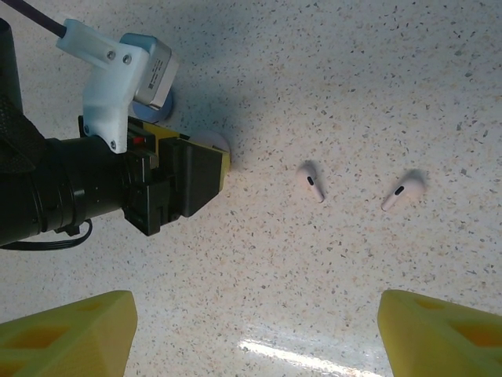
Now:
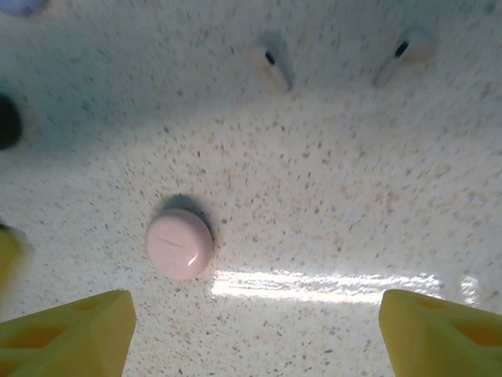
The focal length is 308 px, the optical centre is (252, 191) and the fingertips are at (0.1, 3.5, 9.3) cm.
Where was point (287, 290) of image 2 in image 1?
[304, 351]
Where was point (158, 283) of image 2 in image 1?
[205, 326]
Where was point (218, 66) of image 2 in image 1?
[274, 175]
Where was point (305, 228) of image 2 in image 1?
[323, 304]
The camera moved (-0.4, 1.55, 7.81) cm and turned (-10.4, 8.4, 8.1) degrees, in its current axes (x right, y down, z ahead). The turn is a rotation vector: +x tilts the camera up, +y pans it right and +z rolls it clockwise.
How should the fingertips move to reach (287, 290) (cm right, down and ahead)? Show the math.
Match in image 1: (304, 351)
Lens distortion: small
Corrected for the turn = (304, 351) rotated by (10.4, -8.4, -8.1) degrees = (273, 279)
Disparity in x = 273 - 287 = -14 px
Pixels from centre = 273 - 252 = 21 px
Depth = (focal length * move right - pixels from centre * move ahead) / disparity = (308 * (-0.4) - 21 * 7.81) / (-14) = (-123.2 - 164.01) / (-14) = -287.21 / (-14) = 20.5 cm
Right of the camera = (x - centre x) * depth / focal length = (287 - 252) * 20.5 / 308 = 2.3 cm
Down from the camera = (y - centre y) * depth / focal length = (290 - 191) * 20.5 / 308 = 6.6 cm
Offset = (right, down, depth) - fingertips = (2.3, 6.6, 20.5) - (0.1, 3.5, 9.3) = (2.2, 3.1, 11.2) cm
Would closing now pinch that exact spot? no
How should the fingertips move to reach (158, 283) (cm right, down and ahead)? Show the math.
Match in image 1: (205, 326)
Lens distortion: small
Corrected for the turn = (205, 326) rotated by (10.4, -8.4, -8.1) degrees = (177, 275)
Disparity in x = 177 - 158 = 19 px
Pixels from centre = 177 - 252 = -75 px
Depth = (focal length * move right - pixels from centre * move ahead) / disparity = (308 * (-0.4) - (-75) * 7.81) / 19 = (-123.2 - (-585.75)) / 19 = 462.55 / 19 = 24.3 cm
Right of the camera = (x - centre x) * depth / focal length = (158 - 252) * 24.3 / 308 = -7.4 cm
Down from the camera = (y - centre y) * depth / focal length = (283 - 191) * 24.3 / 308 = 7.3 cm
Offset = (right, down, depth) - fingertips = (-7.4, 7.3, 24.3) - (0.1, 3.5, 9.3) = (-7.5, 3.8, 15.0) cm
Would closing now pinch that exact spot? no
